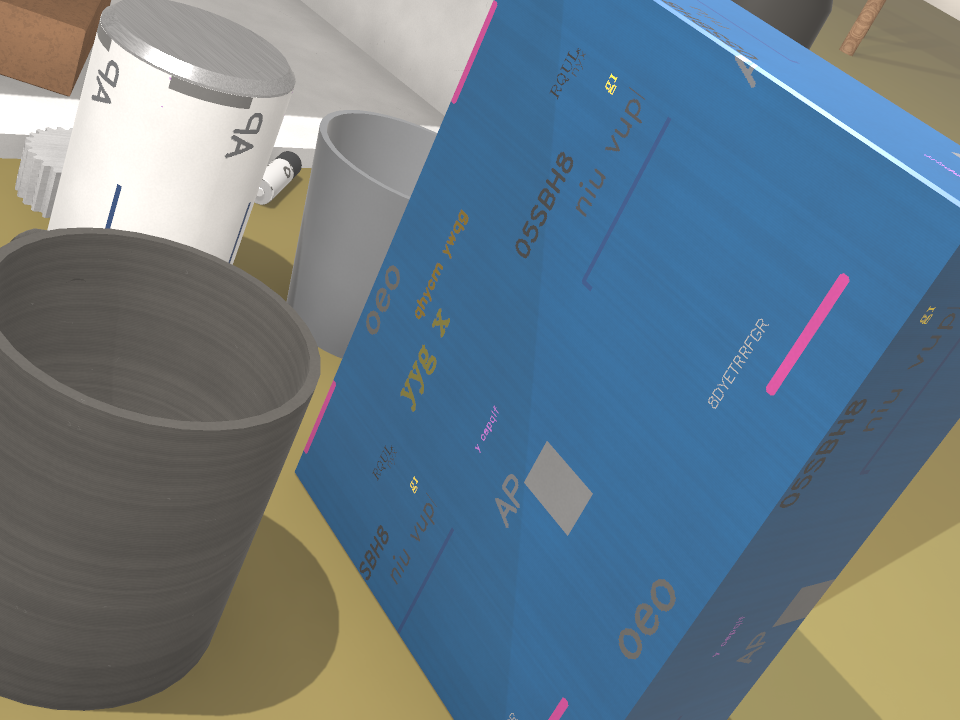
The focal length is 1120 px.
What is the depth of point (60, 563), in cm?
26.4
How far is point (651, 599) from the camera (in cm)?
28.2
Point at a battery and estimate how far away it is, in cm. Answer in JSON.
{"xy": [278, 176], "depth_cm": 58.3}
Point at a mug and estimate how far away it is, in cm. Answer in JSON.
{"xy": [126, 486], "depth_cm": 25.3}
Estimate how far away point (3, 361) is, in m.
0.24
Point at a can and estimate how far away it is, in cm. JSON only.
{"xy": [173, 126], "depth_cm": 39.9}
